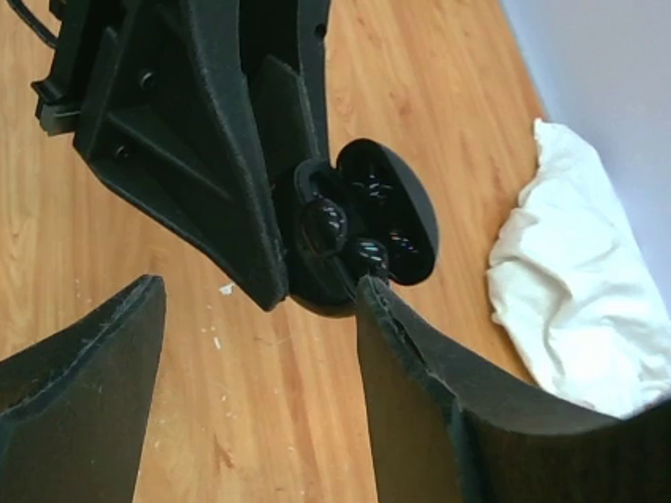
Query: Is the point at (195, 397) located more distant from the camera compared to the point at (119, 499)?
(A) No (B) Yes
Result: (B) Yes
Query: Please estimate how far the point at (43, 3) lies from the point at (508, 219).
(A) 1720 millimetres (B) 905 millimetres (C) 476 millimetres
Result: (C) 476 millimetres
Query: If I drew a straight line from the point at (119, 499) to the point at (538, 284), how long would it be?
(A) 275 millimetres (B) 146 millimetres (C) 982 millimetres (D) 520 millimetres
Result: (D) 520 millimetres
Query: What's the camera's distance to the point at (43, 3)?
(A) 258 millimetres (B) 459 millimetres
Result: (B) 459 millimetres
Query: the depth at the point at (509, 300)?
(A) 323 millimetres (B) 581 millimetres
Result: (B) 581 millimetres
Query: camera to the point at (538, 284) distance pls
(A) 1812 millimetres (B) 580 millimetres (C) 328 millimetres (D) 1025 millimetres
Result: (B) 580 millimetres
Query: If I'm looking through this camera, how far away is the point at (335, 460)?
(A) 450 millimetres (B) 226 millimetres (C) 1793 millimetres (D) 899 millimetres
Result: (A) 450 millimetres
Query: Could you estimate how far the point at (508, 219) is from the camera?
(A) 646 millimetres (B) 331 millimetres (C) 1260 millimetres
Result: (A) 646 millimetres
